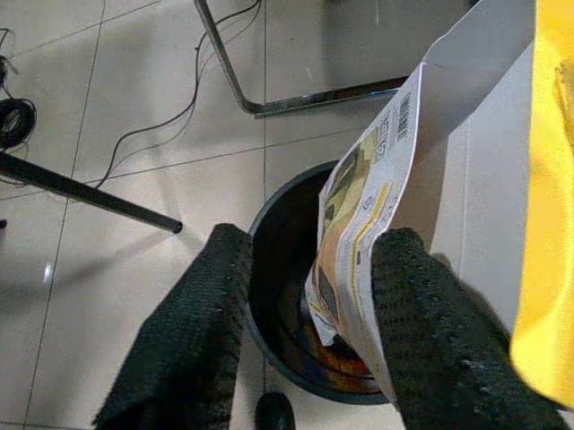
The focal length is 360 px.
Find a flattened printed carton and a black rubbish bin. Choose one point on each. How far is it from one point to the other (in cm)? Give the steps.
Flattened printed carton: pixel (368, 211), depth ≈ 13.7 cm
Black rubbish bin: pixel (279, 235), depth ≈ 44.5 cm
Gap across the image ≈ 5.0 cm
Depth gap = 44.5 − 13.7 = 30.8 cm
Straight-line distance = √(gap across the image² + depth gap²) = √(5.0² + 30.8²) = 31.2 cm
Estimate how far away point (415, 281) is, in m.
0.074
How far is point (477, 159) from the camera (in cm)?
11.1
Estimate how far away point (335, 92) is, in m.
0.700
